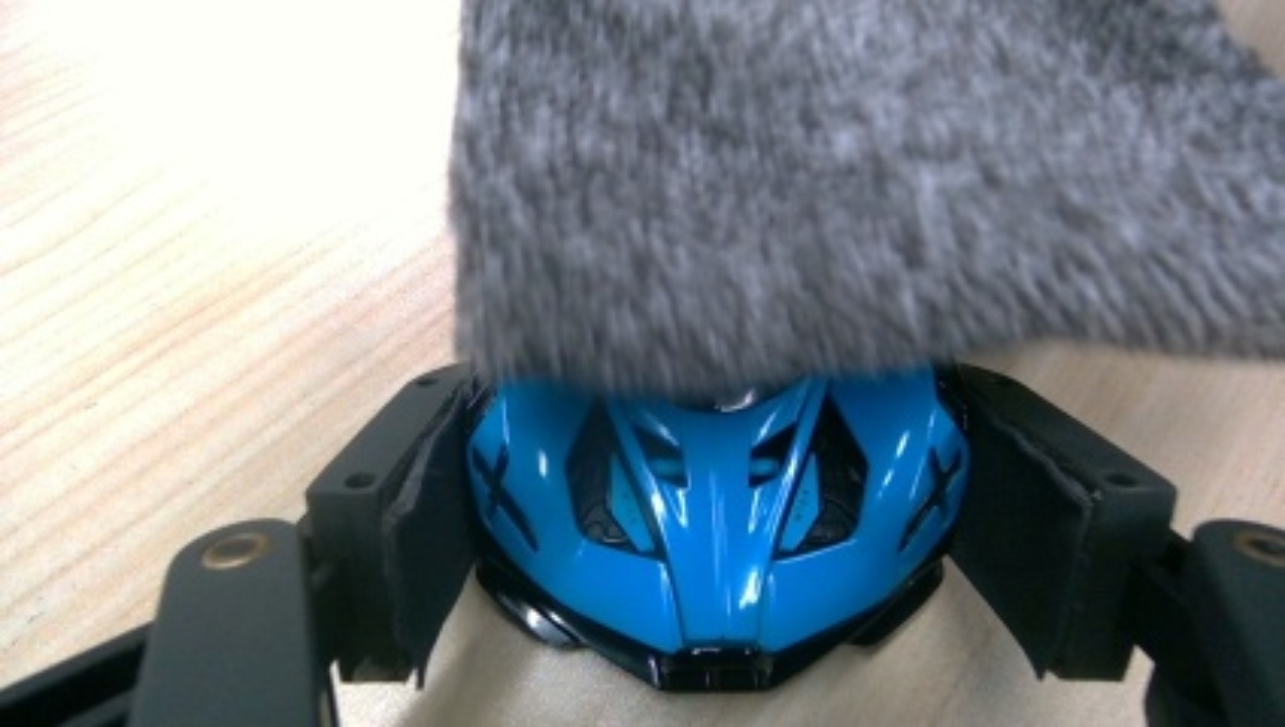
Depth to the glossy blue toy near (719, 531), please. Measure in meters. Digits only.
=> 0.074
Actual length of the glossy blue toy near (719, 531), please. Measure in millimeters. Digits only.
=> 55
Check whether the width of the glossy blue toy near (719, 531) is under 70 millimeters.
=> yep
